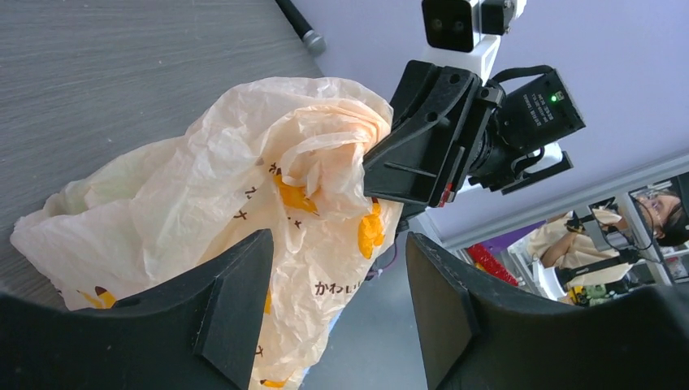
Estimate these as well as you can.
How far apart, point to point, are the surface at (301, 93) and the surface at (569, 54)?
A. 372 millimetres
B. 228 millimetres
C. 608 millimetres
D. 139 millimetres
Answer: C
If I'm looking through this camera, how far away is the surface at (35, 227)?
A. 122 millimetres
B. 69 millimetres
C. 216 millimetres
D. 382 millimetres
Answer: C
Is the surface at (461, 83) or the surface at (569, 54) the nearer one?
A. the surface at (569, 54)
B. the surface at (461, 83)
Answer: B
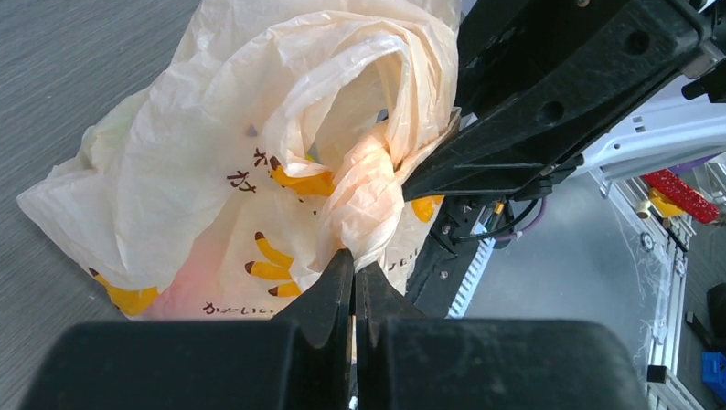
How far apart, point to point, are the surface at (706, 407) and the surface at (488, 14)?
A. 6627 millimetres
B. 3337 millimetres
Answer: B
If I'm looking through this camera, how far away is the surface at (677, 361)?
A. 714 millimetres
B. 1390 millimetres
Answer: A
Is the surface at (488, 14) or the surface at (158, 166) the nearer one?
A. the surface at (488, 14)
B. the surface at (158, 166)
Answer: A
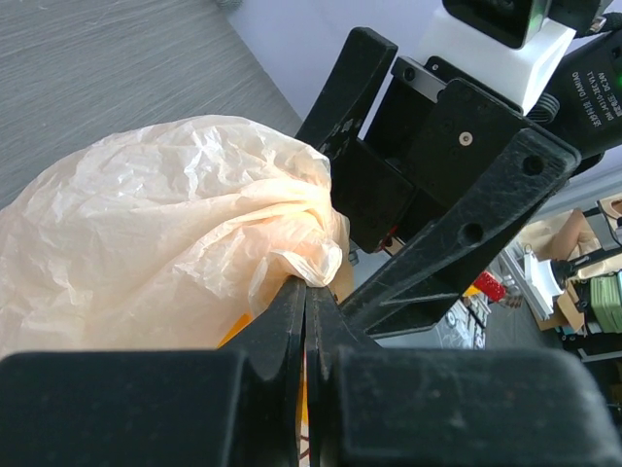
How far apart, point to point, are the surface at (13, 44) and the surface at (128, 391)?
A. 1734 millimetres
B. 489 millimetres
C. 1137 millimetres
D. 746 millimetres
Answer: B
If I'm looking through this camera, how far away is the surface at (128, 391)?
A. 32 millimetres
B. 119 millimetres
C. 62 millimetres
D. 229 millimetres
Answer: A
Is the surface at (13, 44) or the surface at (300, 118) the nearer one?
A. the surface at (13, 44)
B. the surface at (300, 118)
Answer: A
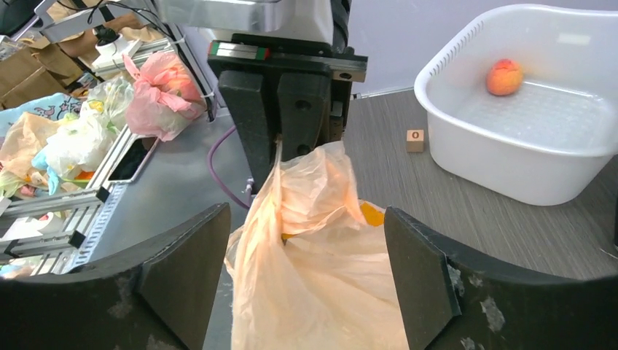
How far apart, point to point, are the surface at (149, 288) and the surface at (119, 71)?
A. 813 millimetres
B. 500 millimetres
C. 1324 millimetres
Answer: C
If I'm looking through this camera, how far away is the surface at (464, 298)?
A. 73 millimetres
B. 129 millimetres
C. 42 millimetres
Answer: A
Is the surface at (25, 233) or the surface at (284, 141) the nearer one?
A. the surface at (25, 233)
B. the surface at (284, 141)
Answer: B
